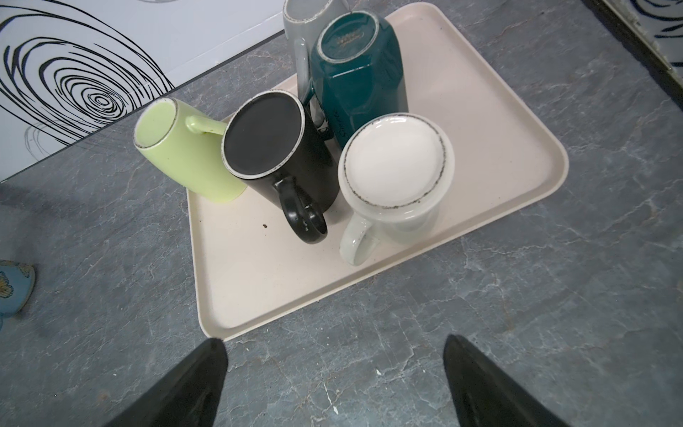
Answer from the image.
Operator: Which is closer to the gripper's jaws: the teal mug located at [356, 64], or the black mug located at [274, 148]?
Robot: the black mug
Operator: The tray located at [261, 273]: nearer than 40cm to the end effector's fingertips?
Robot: yes
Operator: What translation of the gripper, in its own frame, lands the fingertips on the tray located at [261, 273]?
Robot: left by 8cm, down by 9cm, forward by 15cm
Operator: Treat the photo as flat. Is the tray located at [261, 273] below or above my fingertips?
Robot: above
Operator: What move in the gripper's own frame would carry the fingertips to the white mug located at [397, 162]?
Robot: right by 4cm, up by 4cm, forward by 10cm
